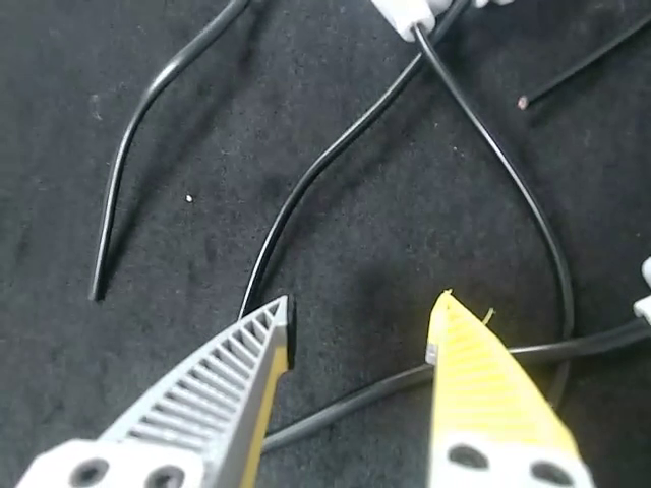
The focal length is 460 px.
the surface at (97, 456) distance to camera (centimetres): 7.3
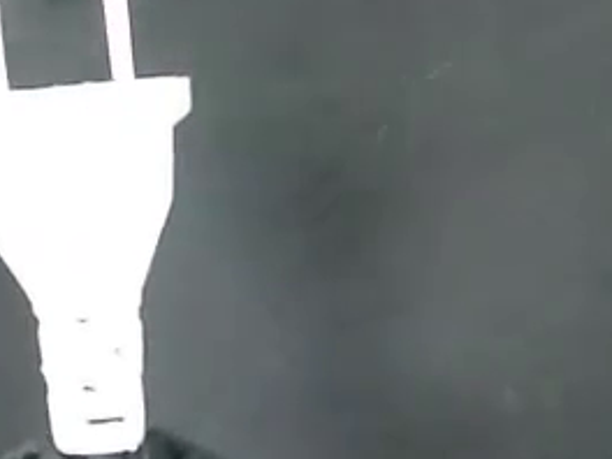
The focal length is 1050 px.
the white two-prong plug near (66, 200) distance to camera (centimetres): 11.3
